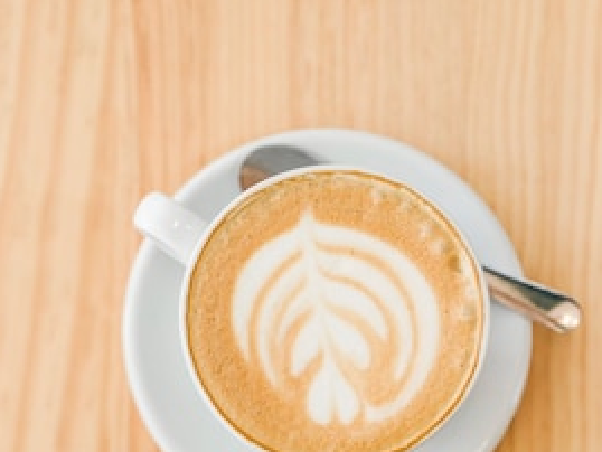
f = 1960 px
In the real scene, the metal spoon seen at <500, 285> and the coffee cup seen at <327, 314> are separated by 62mm, point to point.
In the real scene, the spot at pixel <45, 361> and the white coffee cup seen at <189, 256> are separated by 78mm, point to point.
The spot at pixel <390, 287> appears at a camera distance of 668mm.
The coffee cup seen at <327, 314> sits 669mm from the camera.
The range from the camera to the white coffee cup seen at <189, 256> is 682mm.
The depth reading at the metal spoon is 679mm.
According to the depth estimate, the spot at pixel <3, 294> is 735mm from the camera.
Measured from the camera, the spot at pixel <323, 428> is 667mm away.
